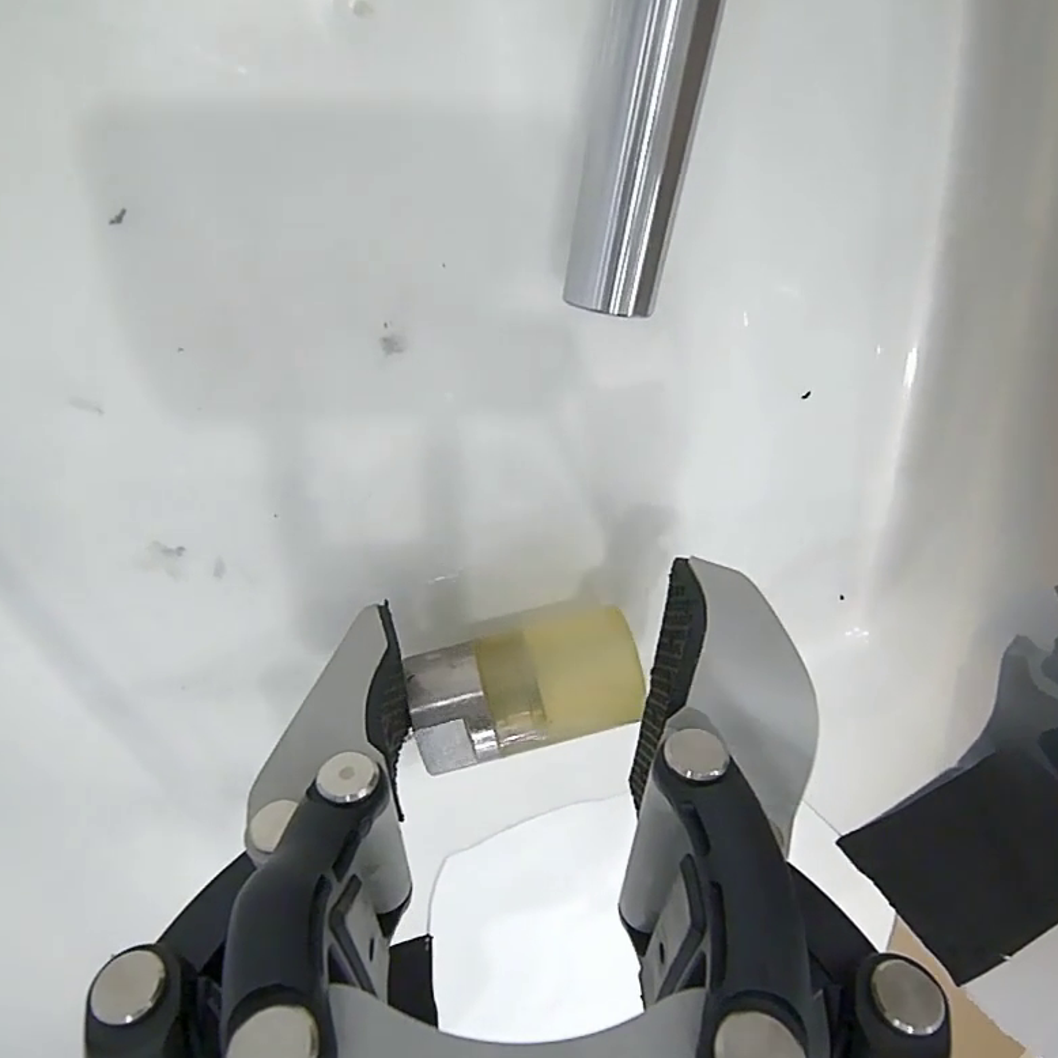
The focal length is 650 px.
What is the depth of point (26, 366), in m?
0.095
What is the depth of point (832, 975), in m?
0.069
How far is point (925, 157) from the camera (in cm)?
9.7
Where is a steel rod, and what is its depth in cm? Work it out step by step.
Pixel: (654, 90)
Opposite edges: (592, 96), (695, 119)
Size in pixels = √((695 − 592)² + (119 − 96)²) = 106 px
Real size ≈ 1.4 cm
Distance from the camera = focal length × real size ÷ size in pixels = 650 × 1.4 ÷ 106 = 8.6 cm
